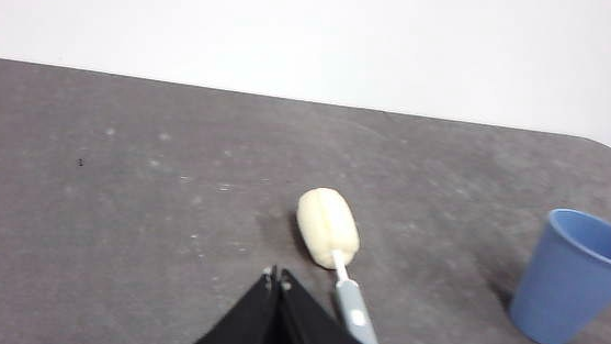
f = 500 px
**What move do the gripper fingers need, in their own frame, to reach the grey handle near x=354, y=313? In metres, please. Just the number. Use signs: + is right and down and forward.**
+0.063, +0.166, +0.225

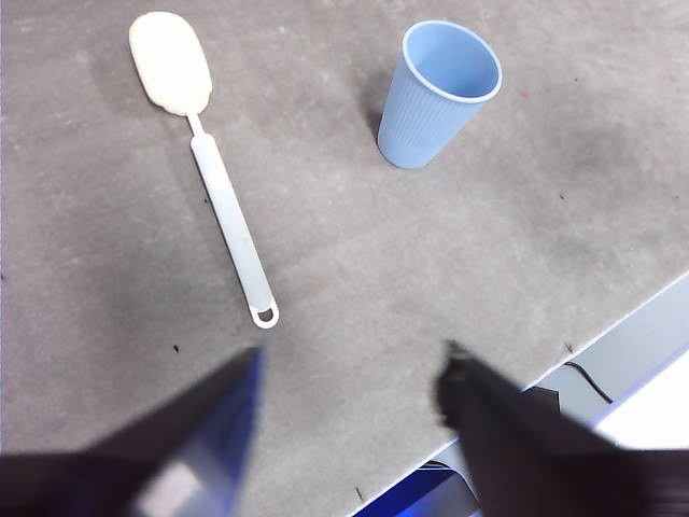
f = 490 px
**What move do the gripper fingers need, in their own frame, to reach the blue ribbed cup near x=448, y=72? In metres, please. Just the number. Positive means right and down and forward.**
+0.084, -0.075, +0.345

